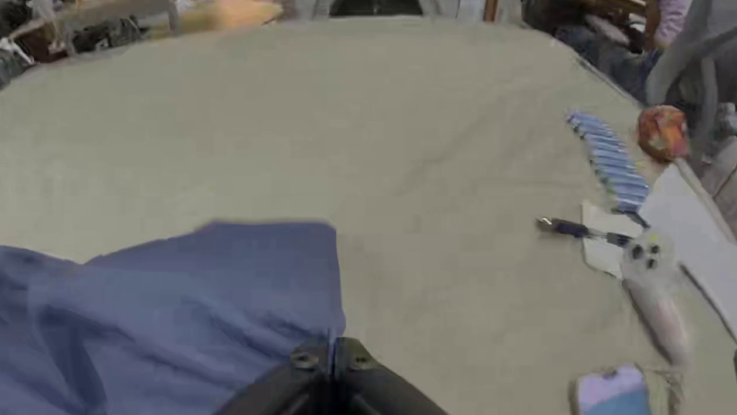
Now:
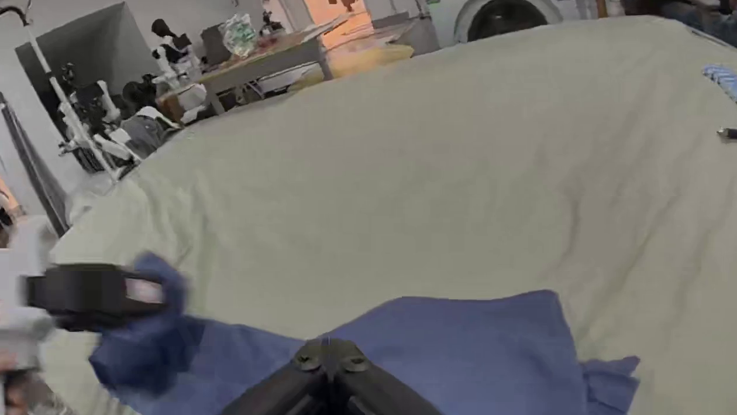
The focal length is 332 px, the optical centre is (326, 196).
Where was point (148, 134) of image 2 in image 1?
[1, 69]
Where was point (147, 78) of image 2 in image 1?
[23, 0]
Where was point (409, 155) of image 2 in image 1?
[146, 172]
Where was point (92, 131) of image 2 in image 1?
out of view
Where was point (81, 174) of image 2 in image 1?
out of view
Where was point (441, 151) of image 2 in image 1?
[176, 174]
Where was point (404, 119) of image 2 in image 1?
[176, 115]
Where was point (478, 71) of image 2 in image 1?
[293, 61]
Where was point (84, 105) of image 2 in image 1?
out of view
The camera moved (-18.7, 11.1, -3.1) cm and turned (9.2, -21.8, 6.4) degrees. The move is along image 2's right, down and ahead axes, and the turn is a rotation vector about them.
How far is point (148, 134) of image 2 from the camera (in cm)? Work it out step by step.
Match in image 1: (1, 69)
Lens distortion: too large to triangulate
Estimated depth ≈ 210.5 cm
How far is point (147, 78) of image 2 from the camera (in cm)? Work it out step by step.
Match in image 1: (23, 0)
Lens distortion: too large to triangulate
Estimated depth ≈ 395.4 cm
